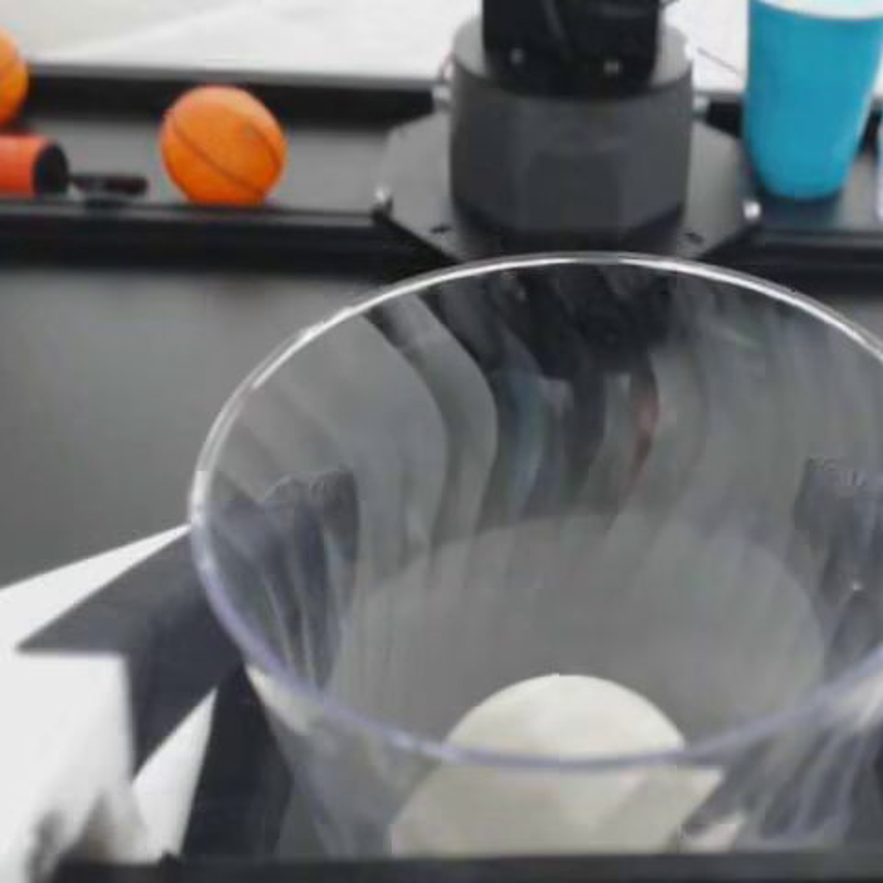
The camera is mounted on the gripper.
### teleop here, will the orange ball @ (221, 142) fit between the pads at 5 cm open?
No.

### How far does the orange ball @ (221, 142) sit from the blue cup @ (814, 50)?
31.0 cm.

